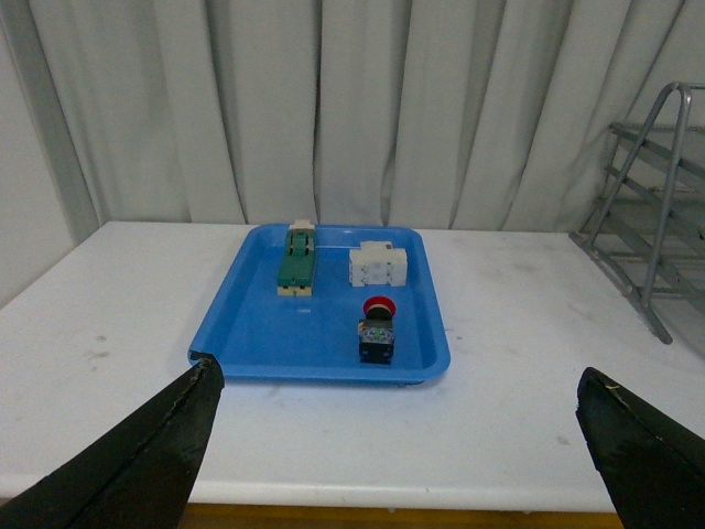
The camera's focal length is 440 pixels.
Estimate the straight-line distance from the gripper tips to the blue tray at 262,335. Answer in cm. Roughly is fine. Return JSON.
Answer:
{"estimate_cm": 43}
